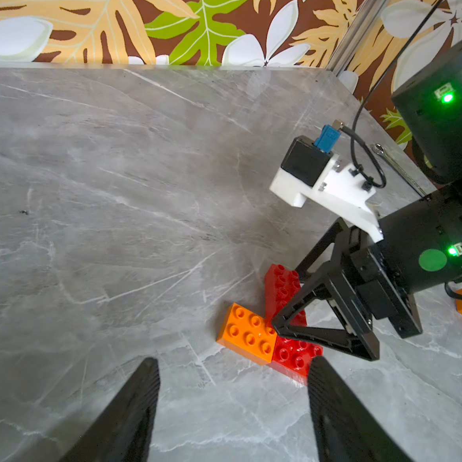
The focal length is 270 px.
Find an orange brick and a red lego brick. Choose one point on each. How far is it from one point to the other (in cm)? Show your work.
Orange brick: pixel (247, 336), depth ~ 23.1 cm
Red lego brick: pixel (294, 354), depth ~ 24.1 cm
Offset across the image ~ 4.8 cm
Depth offset = 24.1 - 23.1 = 1.0 cm
Total distance = sqrt(offset across the image**2 + depth offset**2) = sqrt(4.8**2 + 1.0**2) = 4.9 cm
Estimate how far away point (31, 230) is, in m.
0.24
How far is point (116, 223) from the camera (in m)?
0.27
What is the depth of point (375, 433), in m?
0.06
